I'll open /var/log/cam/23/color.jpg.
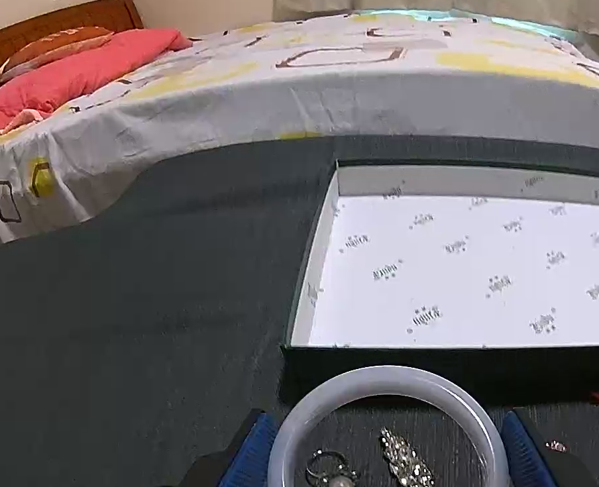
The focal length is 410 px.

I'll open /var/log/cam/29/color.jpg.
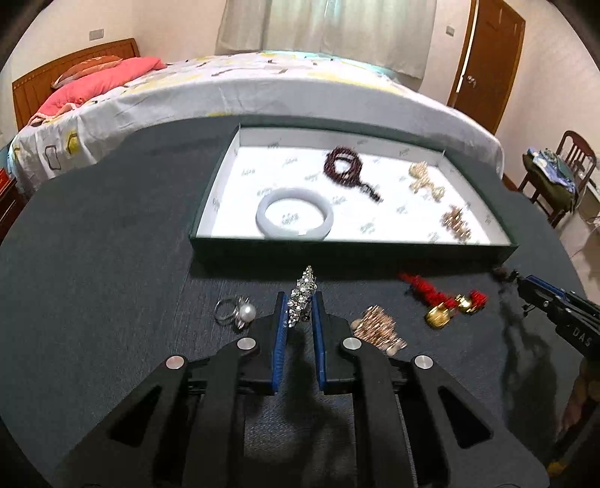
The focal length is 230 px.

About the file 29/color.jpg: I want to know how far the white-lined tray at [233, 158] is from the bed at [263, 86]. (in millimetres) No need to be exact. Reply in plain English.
293 millimetres or so.
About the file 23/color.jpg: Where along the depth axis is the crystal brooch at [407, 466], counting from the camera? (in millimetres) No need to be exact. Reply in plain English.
It's 150 millimetres away.
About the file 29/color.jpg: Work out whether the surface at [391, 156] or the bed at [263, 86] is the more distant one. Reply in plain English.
The bed at [263, 86] lies farther out.
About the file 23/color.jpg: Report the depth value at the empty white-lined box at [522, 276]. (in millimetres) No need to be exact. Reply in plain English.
I'd estimate 245 millimetres.
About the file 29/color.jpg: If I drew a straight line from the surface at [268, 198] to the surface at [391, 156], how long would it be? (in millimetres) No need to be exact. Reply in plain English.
roughly 219 millimetres
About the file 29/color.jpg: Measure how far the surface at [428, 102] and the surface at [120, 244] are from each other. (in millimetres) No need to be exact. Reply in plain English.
Close to 728 millimetres.
